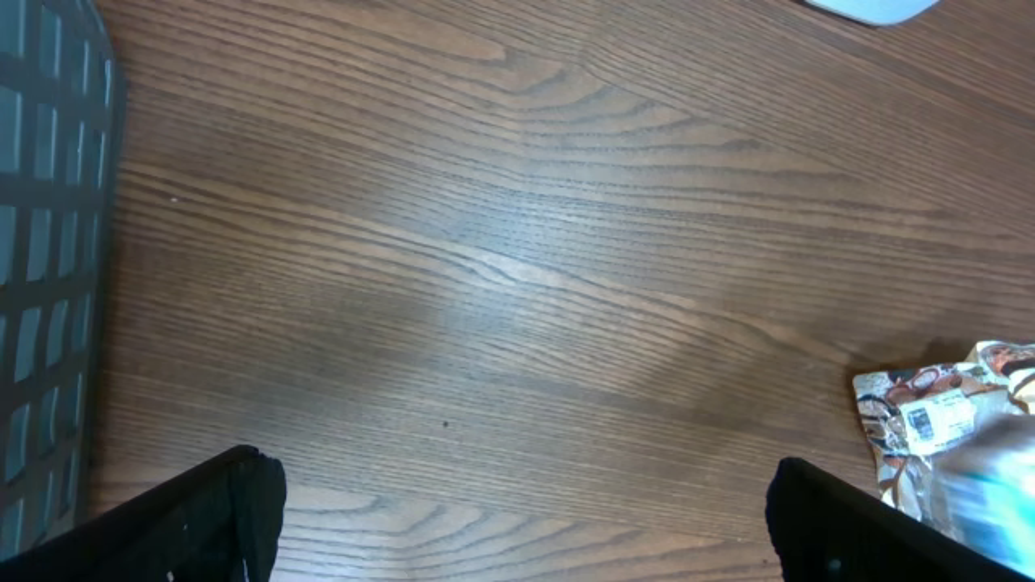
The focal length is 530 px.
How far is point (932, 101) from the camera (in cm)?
39.4
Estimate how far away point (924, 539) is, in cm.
6.5
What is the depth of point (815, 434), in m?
0.395
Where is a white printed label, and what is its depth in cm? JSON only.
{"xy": [940, 414], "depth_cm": 37.7}
